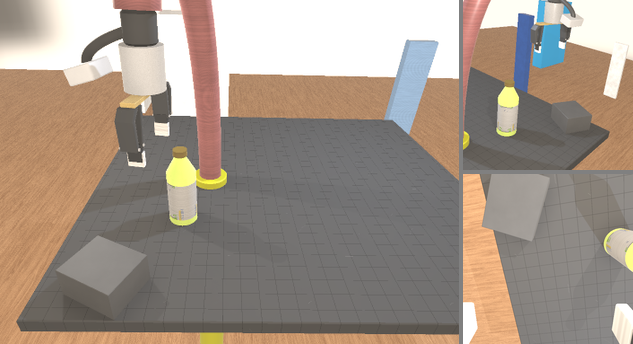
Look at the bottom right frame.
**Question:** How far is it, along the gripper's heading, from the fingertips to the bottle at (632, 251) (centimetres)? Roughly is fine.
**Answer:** 13

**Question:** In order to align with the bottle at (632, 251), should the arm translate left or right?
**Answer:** right

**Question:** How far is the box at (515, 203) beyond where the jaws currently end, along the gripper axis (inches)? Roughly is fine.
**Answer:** 8

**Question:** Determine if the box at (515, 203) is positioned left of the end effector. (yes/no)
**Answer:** Yes

